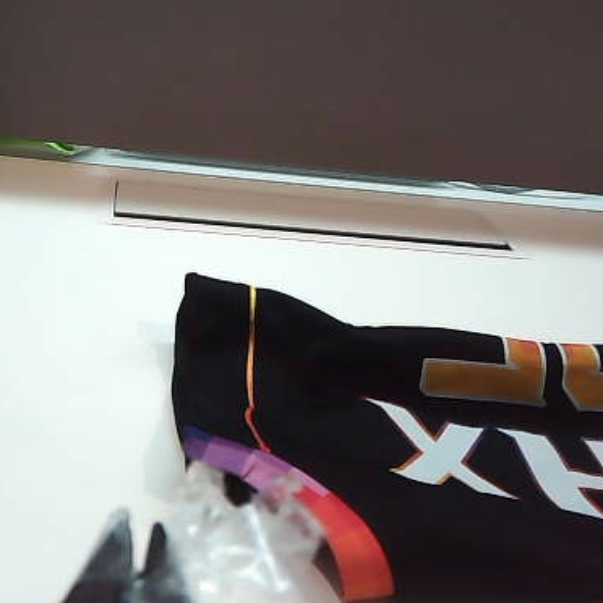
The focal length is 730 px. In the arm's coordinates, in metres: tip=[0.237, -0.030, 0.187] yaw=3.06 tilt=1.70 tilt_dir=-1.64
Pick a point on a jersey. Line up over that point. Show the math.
Jersey: at (480, 470)
Spot straight below the gripper: below the picture
Offset right in the picture ≈ 0.166 m
Offset up in the picture ≈ 0.245 m
Picture right, in the arm's axes = (cos(yaw), sin(yaw)) = (cos(3.06), sin(3.06)) = (-0.997, 0.082)
Picture up, in the arm's axes = (-sin(yaw), cos(yaw)) = (-0.082, -0.997)
Move = offset right × picture right + offset up × picture up = 0.166 × (-0.997, 0.082) + 0.245 × (-0.082, -0.997) = (-0.186, -0.231) m
Goal = tip + move = (0.237, -0.030) + (-0.186, -0.231) = (0.051, -0.261) m
Distance to move = √((-0.186)² + (-0.231)²) = 0.297 m
Lined up already (within 0.02 m)? 0.297 ≥ 0.02, so no
